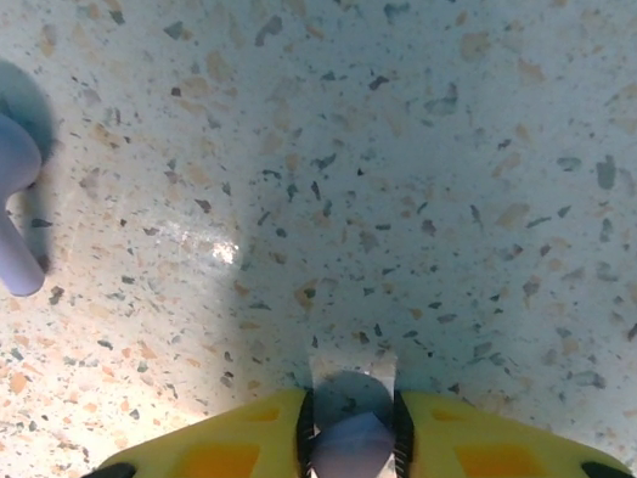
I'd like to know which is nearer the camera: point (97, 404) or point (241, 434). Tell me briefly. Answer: Should be point (241, 434).
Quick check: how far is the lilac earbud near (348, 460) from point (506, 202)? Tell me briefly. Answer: 52 mm or so.
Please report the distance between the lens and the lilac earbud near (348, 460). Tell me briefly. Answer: Depth: 84 mm.
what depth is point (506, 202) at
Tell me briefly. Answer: Estimated at 73 mm.
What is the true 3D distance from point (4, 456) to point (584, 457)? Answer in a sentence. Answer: They're about 117 mm apart.
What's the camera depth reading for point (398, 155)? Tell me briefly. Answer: Approximately 72 mm.
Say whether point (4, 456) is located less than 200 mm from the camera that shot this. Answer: Yep
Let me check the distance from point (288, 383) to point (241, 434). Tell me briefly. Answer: roughly 21 mm
